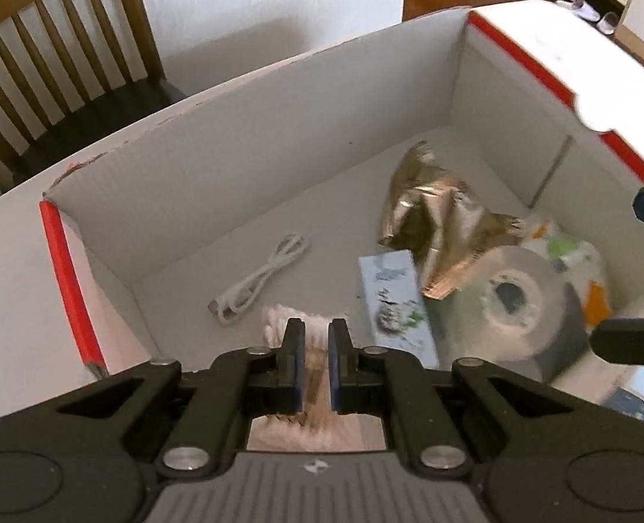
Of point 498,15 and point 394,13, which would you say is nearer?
point 498,15

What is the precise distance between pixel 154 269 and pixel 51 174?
157mm

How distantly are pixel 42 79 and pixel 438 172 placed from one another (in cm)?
86.7

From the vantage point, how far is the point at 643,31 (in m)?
1.39

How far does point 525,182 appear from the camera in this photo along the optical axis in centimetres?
28.3

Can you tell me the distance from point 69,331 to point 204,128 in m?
0.17

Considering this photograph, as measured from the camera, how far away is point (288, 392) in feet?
0.34

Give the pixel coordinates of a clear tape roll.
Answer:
[518,297]

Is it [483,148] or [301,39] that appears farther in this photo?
[301,39]

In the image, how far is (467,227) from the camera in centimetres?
24.3

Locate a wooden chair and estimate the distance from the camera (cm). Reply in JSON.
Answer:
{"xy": [51, 35], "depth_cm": 67.7}

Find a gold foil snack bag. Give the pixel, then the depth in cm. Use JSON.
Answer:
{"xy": [437, 210], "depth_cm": 23.8}

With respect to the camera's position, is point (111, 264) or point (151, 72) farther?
point (151, 72)

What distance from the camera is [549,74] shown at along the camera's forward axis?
0.21 meters

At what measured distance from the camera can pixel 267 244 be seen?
0.950ft

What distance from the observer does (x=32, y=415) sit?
2.51 inches

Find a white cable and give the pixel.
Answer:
(261, 280)

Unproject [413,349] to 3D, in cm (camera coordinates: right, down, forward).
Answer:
(4.8, 4.6, 22.2)

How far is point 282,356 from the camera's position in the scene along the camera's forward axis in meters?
0.12

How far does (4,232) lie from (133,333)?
0.20 metres

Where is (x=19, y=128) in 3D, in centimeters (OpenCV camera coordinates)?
(-65.2, -27.3, 74.4)

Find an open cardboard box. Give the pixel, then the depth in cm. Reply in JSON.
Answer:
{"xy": [296, 140], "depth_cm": 25.7}

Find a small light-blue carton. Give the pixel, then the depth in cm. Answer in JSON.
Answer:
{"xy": [396, 303], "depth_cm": 23.3}
